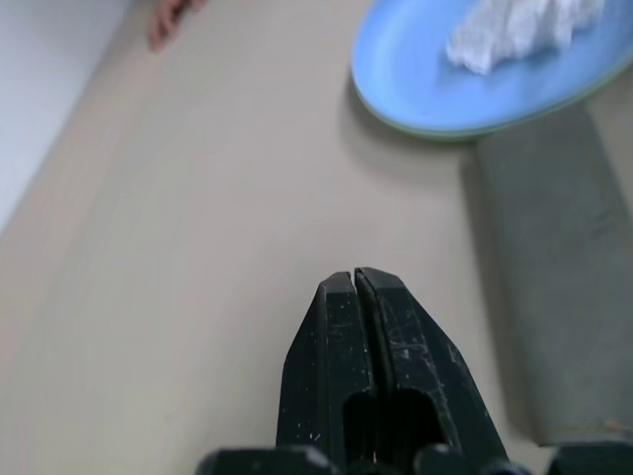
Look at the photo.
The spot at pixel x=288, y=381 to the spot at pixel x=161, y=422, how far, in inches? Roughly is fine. Just about 9 inches.
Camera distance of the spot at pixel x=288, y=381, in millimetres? Around 64 millimetres.
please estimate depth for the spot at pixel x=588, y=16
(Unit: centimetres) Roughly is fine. The depth is 22 centimetres.
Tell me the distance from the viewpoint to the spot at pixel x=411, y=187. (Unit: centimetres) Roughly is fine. Approximately 23 centimetres.
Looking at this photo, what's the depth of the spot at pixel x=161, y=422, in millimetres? Estimated at 244 millimetres.
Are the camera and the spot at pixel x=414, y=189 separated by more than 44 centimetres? nope
